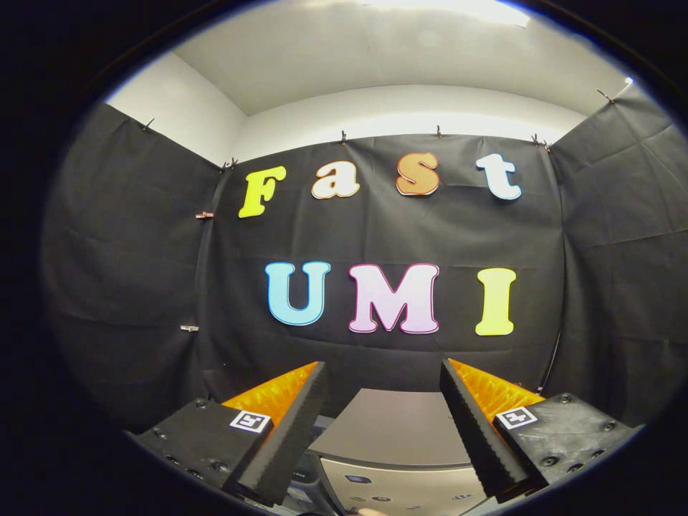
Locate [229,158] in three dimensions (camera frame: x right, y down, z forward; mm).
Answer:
(-967, -917, 1592)

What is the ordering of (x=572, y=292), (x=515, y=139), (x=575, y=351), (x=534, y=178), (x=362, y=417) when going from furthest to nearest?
1. (x=515, y=139)
2. (x=534, y=178)
3. (x=572, y=292)
4. (x=575, y=351)
5. (x=362, y=417)

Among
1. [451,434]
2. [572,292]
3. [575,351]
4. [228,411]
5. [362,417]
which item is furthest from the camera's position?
[572,292]

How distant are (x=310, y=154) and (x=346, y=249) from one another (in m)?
0.686

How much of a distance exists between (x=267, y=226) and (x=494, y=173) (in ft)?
3.717

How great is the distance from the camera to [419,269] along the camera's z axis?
86.7cm

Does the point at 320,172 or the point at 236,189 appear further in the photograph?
the point at 236,189

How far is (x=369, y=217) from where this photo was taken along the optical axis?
98.3 centimetres

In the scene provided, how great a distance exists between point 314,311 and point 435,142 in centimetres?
108.4

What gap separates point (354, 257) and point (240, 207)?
0.776 metres

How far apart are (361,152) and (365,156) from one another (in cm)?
4.7

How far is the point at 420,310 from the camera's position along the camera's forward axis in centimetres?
82.9

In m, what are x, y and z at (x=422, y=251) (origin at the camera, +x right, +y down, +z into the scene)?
(0.305, -0.032, 0.881)

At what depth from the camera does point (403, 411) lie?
14.65 inches

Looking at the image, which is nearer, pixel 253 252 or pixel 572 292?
pixel 572 292

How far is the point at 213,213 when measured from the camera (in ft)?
4.278

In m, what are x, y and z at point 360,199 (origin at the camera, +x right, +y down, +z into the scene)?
(0.068, -0.299, 1.016)

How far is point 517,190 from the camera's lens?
81.0 cm

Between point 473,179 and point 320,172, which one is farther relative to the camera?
point 320,172

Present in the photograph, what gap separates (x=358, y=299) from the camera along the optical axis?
35.95 inches

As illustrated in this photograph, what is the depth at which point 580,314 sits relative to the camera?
0.541 meters

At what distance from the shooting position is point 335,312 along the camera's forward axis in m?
0.929

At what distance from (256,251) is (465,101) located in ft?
5.685
